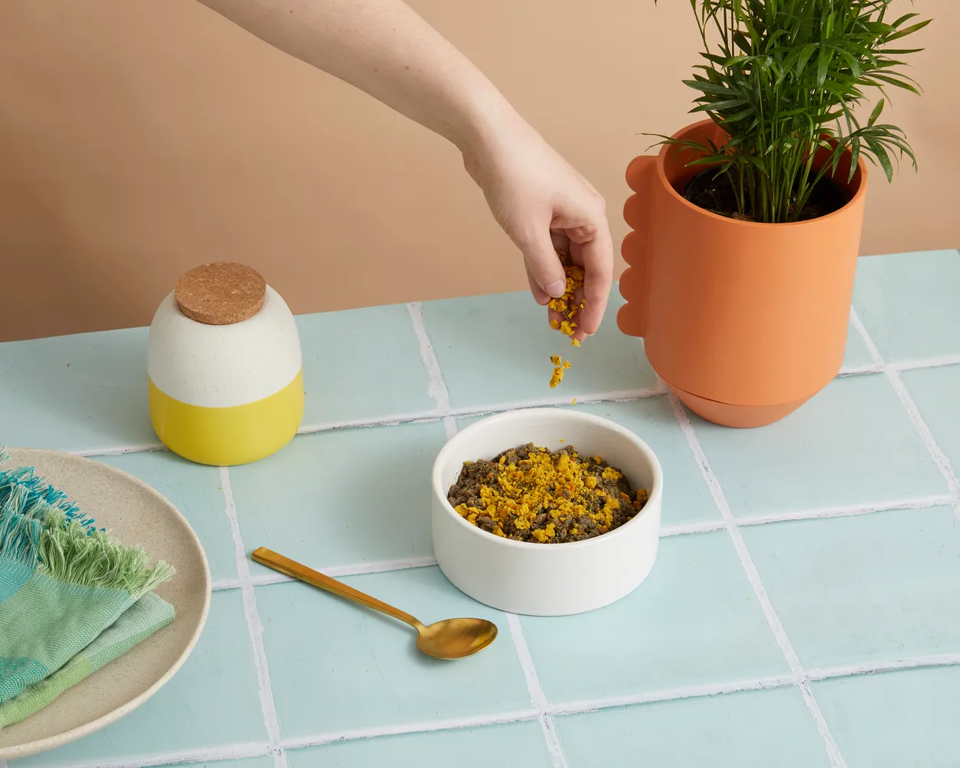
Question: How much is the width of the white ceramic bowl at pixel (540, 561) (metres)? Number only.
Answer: 0.132

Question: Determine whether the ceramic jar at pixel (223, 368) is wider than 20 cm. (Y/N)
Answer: N

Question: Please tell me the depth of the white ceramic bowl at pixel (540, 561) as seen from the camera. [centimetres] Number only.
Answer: 96.9

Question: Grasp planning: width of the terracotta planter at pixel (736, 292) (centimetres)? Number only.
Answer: 17.1

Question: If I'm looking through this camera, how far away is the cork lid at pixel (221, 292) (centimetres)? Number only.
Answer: 105.0

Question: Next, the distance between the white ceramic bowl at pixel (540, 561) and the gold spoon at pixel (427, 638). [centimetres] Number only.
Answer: 7.9

